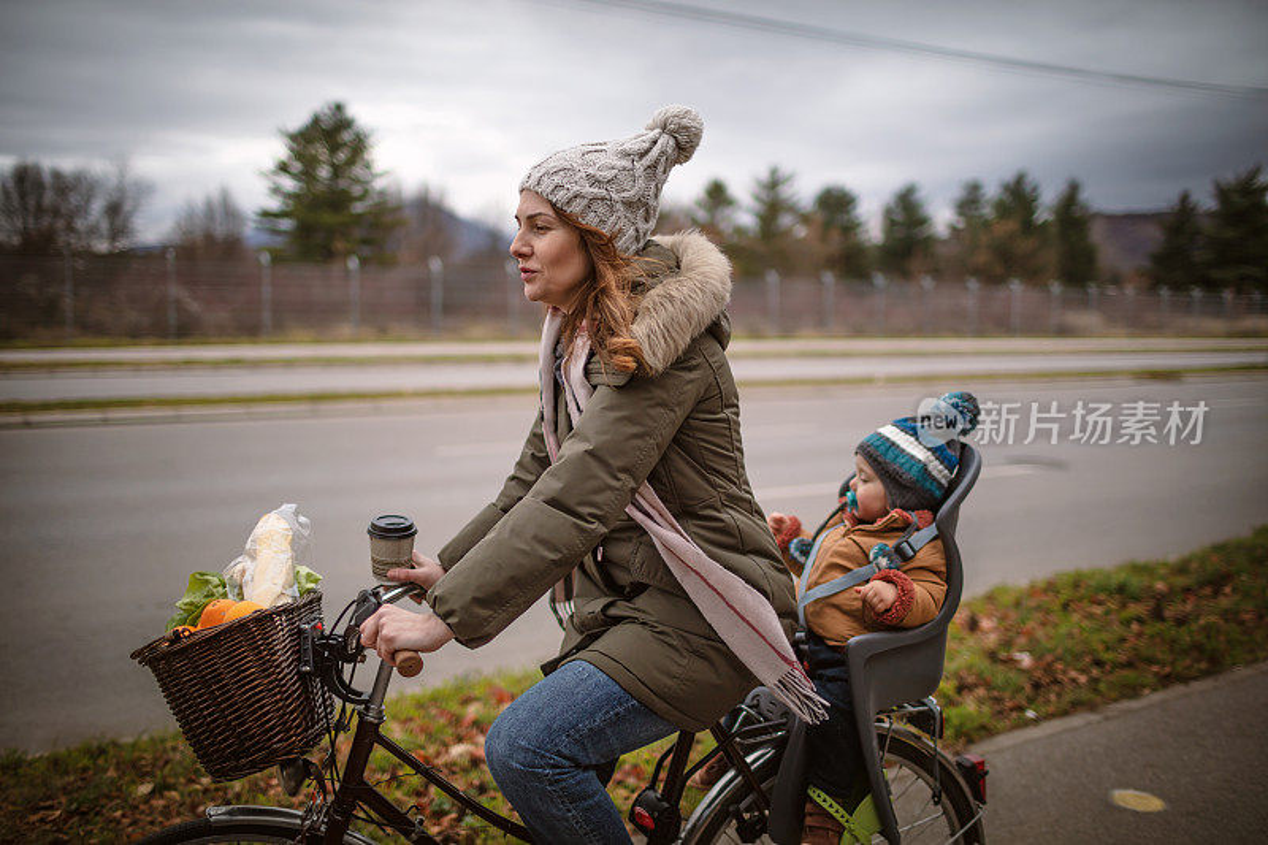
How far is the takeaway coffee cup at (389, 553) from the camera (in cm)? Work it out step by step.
Opposite edges: (386, 514), (386, 583)
True span: about 15.3 cm
Apparent span = 583 - 514 = 69 px
Focal length: about 870 px
Distance from the camera = focal length * true span / apparent span = 870 * 15.3 / 69 = 192.9 cm
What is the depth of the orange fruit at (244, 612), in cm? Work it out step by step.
Opposite edges: (224, 620), (262, 605)
True span: about 8.2 cm
Apparent span = sqrt((262 - 224)^2 + (620 - 605)^2) = 41 px
Distance from the camera = focal length * true span / apparent span = 870 * 8.2 / 41 = 174.0 cm
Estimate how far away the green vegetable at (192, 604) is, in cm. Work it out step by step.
Opposite edges: (220, 573), (166, 631)
True span: about 16.7 cm
Apparent span = sqrt((220 - 166)^2 + (631 - 573)^2) = 79 px
Distance from the camera = focal length * true span / apparent span = 870 * 16.7 / 79 = 183.9 cm
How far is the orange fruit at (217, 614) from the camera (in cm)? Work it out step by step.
Opposite edges: (197, 628), (237, 602)
True span: about 9.4 cm
Apparent span = sqrt((237 - 197)^2 + (628 - 602)^2) = 48 px
Distance from the camera = focal length * true span / apparent span = 870 * 9.4 / 48 = 170.4 cm
